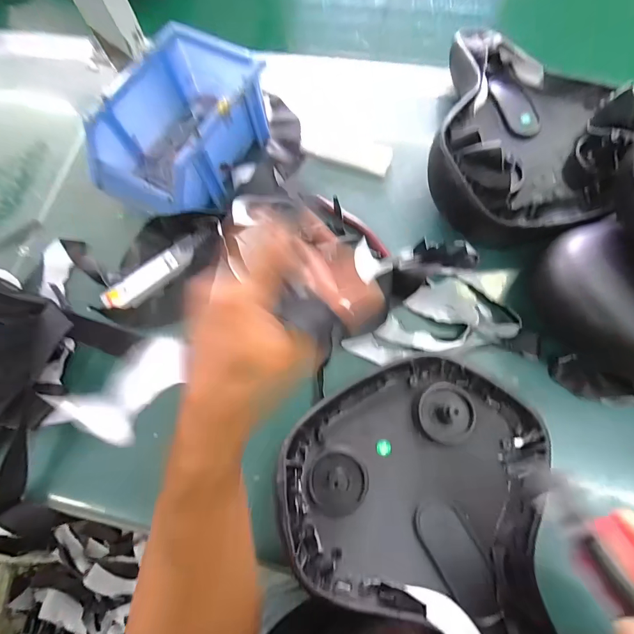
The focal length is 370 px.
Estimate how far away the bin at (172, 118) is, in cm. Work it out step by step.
Edge pixels: (235, 44), (123, 202)
True size ≈ 19.5 cm
Size in the image = √((235 - 123)² + (202 - 44)²) = 194 px
Distance from the camera = focal length × true size / size in the image = 370 × 19.5 / 194 = 37.2 cm
